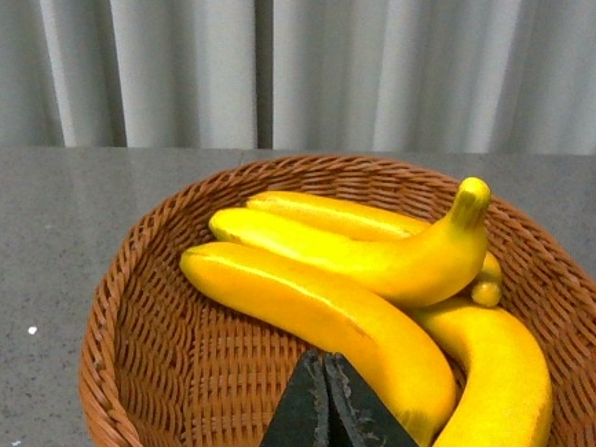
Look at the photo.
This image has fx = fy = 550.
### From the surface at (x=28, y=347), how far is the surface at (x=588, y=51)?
Estimated: 631 mm.

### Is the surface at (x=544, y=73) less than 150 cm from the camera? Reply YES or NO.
YES

